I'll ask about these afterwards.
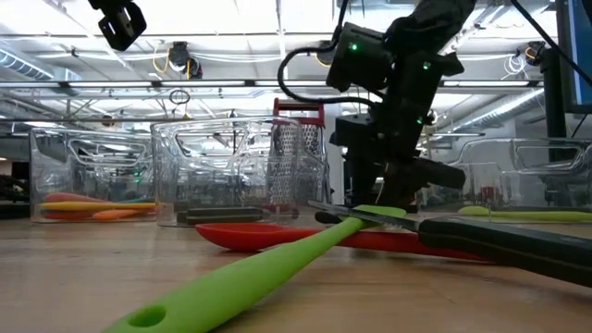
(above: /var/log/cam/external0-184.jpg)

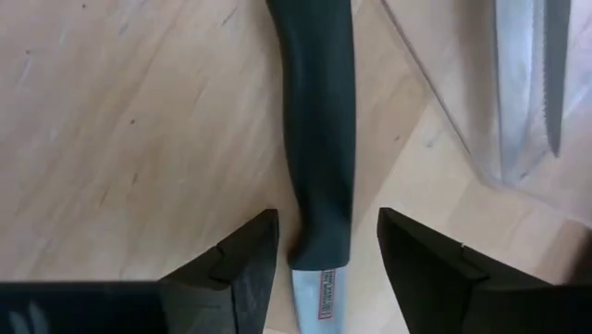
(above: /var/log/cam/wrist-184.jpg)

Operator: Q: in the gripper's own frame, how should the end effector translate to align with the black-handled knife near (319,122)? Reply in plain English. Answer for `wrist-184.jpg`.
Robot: 0.3 cm to the left and 3.5 cm up in the gripper's frame.
